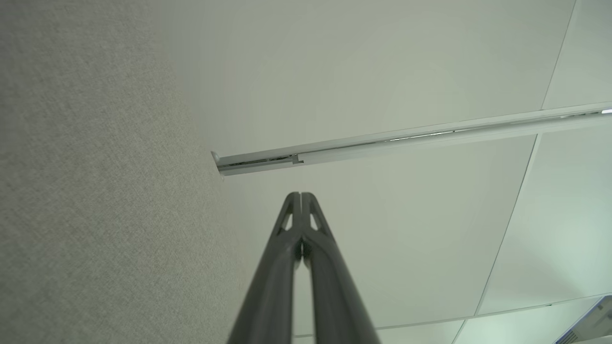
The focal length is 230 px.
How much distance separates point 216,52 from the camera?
1.927 ft

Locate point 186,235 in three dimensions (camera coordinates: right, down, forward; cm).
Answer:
(-14.1, 6.1, 26.8)

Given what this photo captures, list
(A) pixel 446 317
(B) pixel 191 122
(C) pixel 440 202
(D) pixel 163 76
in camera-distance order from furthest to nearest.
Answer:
(A) pixel 446 317 → (C) pixel 440 202 → (B) pixel 191 122 → (D) pixel 163 76

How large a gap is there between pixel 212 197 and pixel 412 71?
0.623 m

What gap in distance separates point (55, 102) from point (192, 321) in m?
0.235

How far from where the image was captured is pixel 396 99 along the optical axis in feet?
2.233

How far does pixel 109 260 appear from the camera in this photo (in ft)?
0.540

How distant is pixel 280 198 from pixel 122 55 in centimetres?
62.3

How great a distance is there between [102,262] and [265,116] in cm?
57.7

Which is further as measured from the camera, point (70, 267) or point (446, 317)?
point (446, 317)

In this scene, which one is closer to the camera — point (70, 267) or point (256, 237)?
point (70, 267)

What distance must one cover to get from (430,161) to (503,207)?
1.350ft

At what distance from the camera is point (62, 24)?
6.01 inches

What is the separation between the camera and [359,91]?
0.662 meters

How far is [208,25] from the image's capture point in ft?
1.825

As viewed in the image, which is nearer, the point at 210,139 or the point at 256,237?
the point at 210,139

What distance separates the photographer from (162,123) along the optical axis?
26.1cm

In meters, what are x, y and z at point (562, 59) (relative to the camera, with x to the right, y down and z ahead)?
(0.715, -0.348, 0.605)

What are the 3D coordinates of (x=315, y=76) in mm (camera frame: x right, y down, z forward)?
(21, -292, 633)

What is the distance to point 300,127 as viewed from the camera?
0.702 m

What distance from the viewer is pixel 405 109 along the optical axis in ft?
2.286

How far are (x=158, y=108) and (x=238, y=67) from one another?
416 millimetres

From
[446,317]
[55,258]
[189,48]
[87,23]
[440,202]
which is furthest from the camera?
[446,317]
